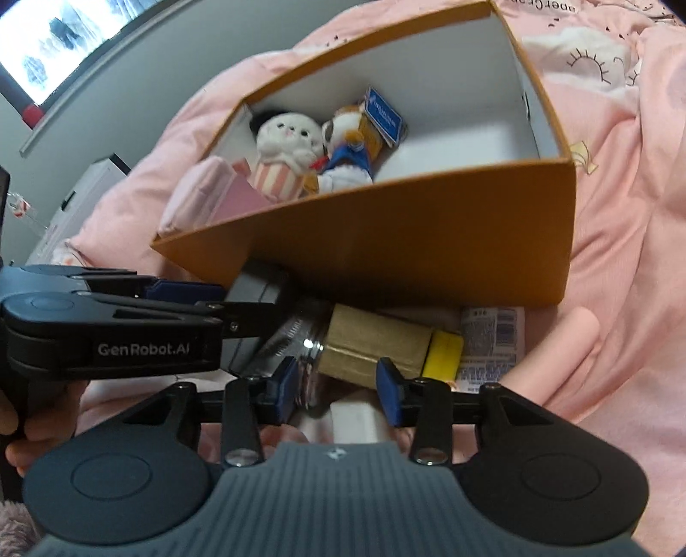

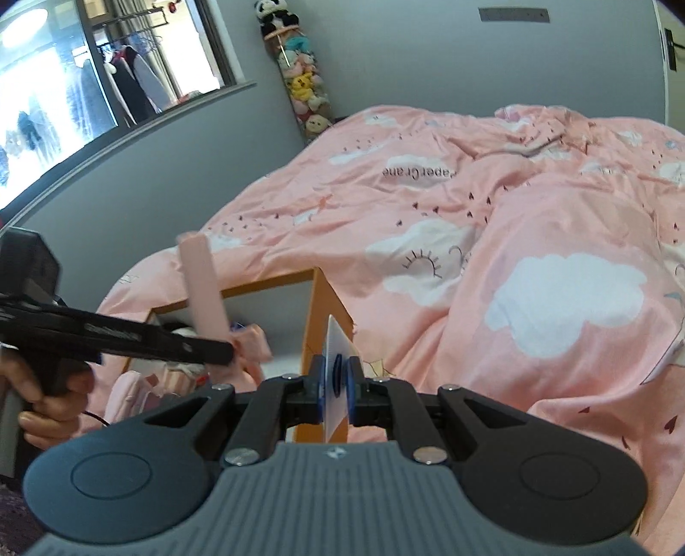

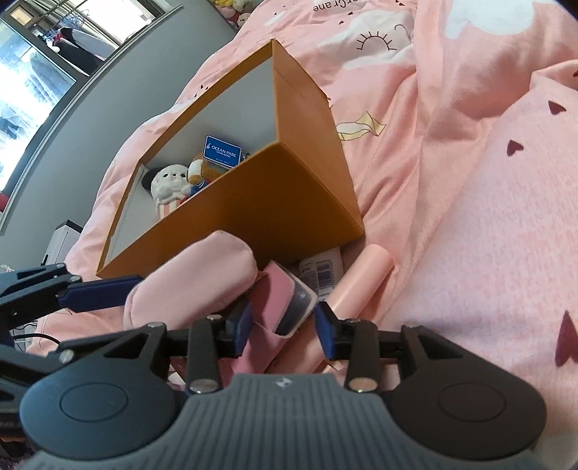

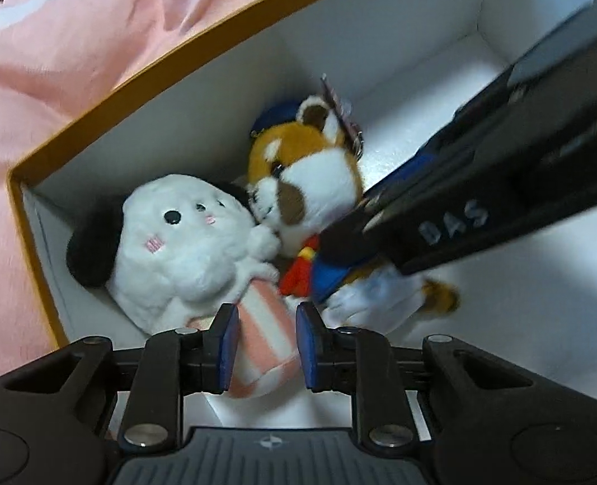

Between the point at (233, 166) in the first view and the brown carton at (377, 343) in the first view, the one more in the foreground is the brown carton at (377, 343) in the first view.
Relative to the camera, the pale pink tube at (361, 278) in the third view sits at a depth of 195 millimetres.
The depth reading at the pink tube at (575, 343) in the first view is 143 millimetres.
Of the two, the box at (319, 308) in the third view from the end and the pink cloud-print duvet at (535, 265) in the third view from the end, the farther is the box.
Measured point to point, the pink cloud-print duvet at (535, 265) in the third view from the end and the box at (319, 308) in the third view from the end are 225 millimetres apart.
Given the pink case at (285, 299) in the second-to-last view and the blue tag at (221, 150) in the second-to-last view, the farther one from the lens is the blue tag.
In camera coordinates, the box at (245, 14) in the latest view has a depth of 156 millimetres.
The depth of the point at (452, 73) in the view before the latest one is 154 millimetres.
